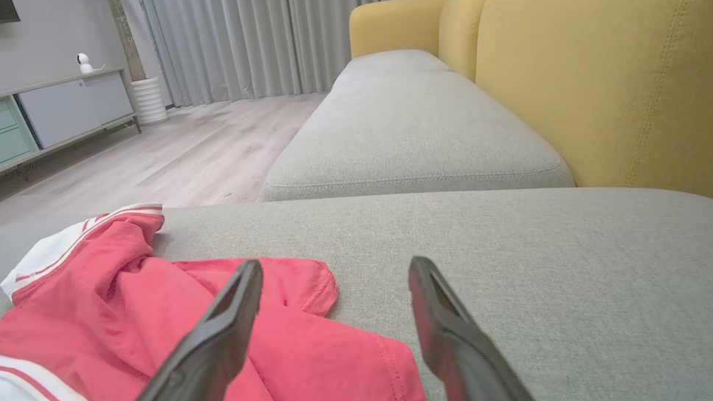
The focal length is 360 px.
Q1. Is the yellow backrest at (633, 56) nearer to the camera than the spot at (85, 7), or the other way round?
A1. yellow backrest at (633, 56)

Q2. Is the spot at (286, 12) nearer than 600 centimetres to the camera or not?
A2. Yes

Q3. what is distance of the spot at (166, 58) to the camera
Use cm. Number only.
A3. 375.0

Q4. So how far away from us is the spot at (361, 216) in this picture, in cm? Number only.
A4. 40.5

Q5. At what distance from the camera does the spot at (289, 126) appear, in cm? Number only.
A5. 252.1

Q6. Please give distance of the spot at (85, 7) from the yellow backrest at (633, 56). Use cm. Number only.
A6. 360.5

